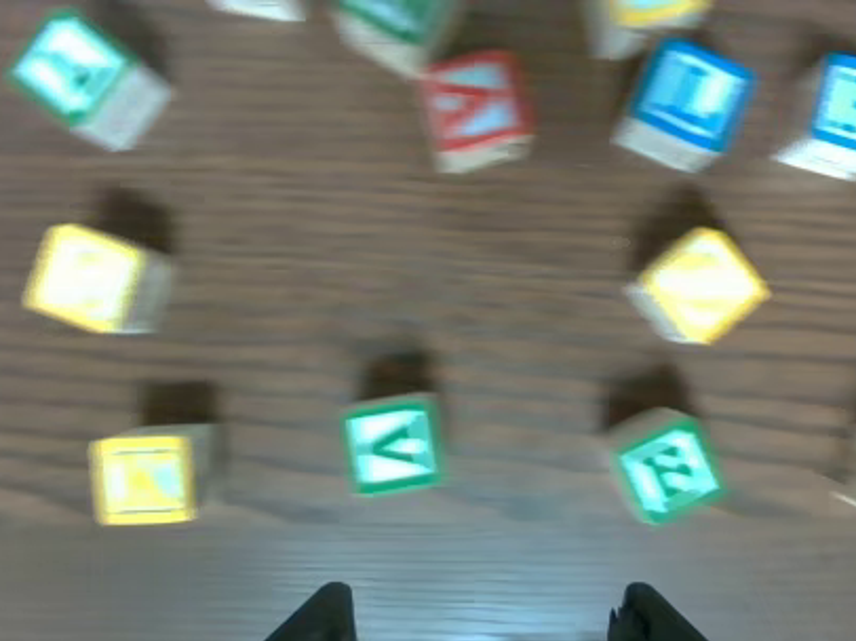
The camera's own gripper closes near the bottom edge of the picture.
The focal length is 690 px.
Please identify which of the yellow cube located at (701,287) and the block located at (79,72) is closest to the gripper fingertips.
Answer: the yellow cube
